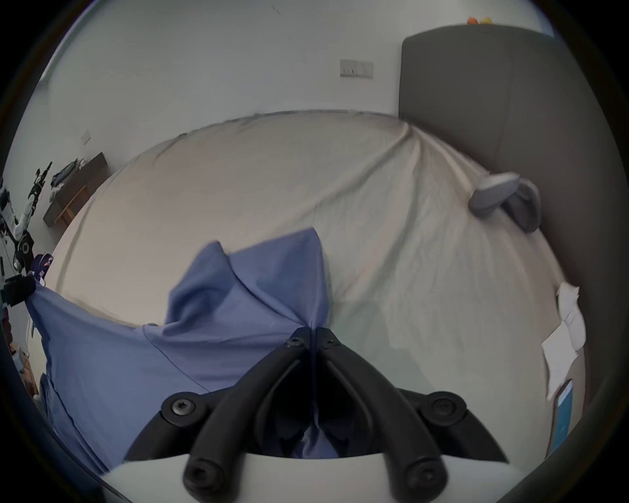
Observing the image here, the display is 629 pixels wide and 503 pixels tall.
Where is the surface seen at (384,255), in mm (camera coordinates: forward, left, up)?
(192, -75, -4)

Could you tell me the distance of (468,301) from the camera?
14.9 centimetres

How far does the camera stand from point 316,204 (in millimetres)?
253

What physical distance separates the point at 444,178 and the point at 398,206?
7.45 inches

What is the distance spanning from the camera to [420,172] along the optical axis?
0.32 meters

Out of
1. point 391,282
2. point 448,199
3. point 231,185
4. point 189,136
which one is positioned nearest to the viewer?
point 391,282

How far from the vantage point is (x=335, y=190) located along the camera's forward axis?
0.894 ft

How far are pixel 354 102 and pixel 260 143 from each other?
0.72 meters

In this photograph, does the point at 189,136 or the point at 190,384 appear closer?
the point at 190,384

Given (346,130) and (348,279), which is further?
(346,130)

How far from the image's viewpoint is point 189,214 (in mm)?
262

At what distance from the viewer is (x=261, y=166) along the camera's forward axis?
0.35m

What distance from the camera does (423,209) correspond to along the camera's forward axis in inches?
9.50

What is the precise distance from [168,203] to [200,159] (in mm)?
229

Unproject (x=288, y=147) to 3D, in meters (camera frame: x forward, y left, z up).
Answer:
(0.411, 0.063, 0.256)

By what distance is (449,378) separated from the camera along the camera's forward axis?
0.11 metres

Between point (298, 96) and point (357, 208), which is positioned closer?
point (357, 208)

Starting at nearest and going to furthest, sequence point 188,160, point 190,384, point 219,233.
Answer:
1. point 190,384
2. point 219,233
3. point 188,160

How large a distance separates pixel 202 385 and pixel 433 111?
94.8cm

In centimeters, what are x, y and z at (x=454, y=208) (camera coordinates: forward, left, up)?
(24.5, -23.2, 7.2)

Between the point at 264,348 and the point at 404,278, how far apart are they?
0.480ft

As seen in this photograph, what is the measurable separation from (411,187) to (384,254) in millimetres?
168

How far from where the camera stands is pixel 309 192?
27.4 cm
